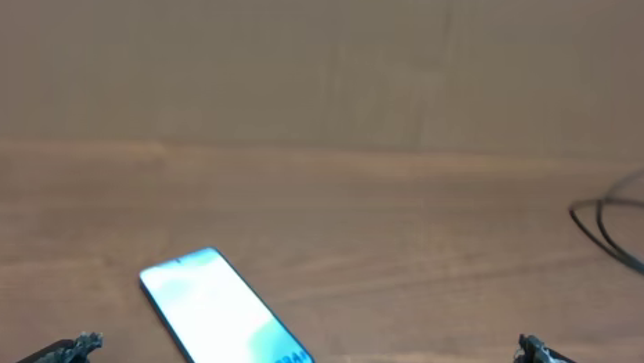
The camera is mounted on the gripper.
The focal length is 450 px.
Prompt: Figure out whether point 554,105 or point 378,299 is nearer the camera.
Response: Point 378,299

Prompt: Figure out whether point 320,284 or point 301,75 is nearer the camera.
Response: Point 320,284

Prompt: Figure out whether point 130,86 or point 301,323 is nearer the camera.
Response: Point 301,323

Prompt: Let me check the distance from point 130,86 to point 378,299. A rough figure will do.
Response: About 41 cm

